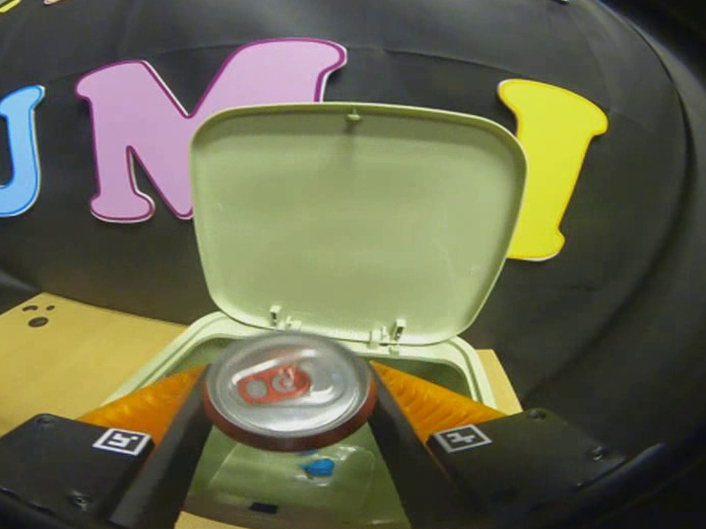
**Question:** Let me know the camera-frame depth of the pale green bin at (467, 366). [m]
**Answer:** Around 0.212 metres

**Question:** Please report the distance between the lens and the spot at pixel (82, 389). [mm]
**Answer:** Around 360 millimetres

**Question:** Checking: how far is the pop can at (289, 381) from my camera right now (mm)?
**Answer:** Around 96 millimetres

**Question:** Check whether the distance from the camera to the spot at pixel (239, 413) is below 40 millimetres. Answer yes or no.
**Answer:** No

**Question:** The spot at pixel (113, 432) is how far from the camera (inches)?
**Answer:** Around 2.4 inches

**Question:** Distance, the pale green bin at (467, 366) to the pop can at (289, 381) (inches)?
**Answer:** Around 6.4 inches

